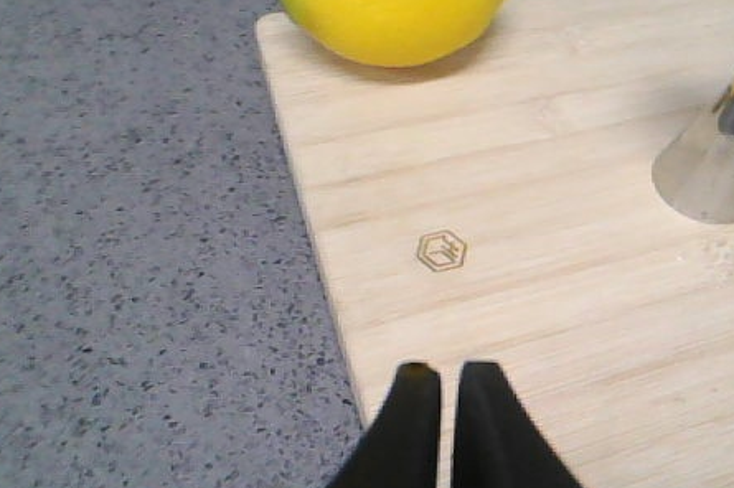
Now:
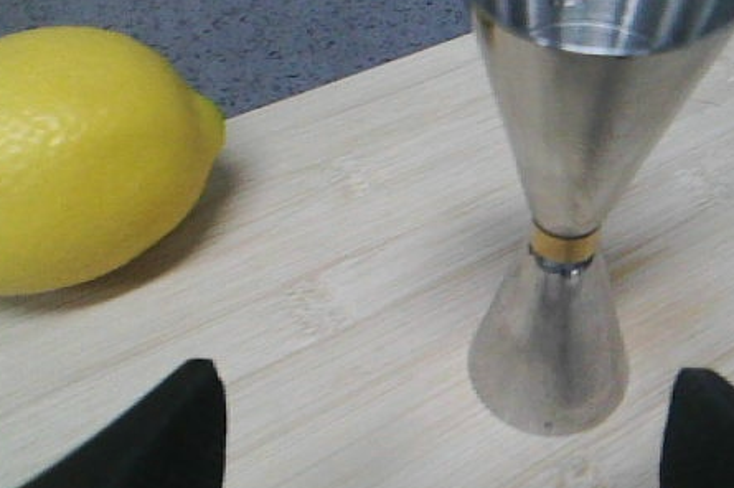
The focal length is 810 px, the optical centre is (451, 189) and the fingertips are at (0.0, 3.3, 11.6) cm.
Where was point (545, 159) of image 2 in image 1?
out of view
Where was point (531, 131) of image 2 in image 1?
out of view
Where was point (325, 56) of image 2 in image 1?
out of view
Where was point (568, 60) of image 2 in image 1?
out of view
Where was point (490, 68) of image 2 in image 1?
out of view
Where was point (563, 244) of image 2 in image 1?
out of view
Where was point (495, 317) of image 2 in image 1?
[680, 143]
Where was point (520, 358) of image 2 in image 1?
[699, 165]
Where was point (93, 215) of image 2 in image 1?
[437, 19]
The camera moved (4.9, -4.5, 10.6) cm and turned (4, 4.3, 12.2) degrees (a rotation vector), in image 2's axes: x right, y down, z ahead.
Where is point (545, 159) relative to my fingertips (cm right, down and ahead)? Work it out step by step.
In image 1: out of view, so can't triangulate
Depth ≈ 14.1 cm
Right of the camera = (x - centre x) × depth / focal length = (545 - 451) × 14.1 / 810 = 1.6 cm
Down from the camera = (y - centre y) × depth / focal length = (159 - 189) × 14.1 / 810 = -0.5 cm
From the fingertips = (right, down, depth) - fingertips = (1.6, -0.5, 14.1) - (0.0, 3.3, 11.6) = (1.6, -3.8, 2.5) cm
Is that point where the fingertips would close? no
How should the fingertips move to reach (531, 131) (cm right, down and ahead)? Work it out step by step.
In image 1: out of view, so can't triangulate
Depth ≈ 13.6 cm
Right of the camera = (x - centre x) × depth / focal length = (531 - 451) × 13.6 / 810 = 1.3 cm
Down from the camera = (y - centre y) × depth / focal length = (131 - 189) × 13.6 / 810 = -1.0 cm
From the fingertips = (right, down, depth) - fingertips = (1.3, -1.0, 13.6) - (0.0, 3.3, 11.6) = (1.3, -4.3, 2.0) cm
Is that point where the fingertips would close? no
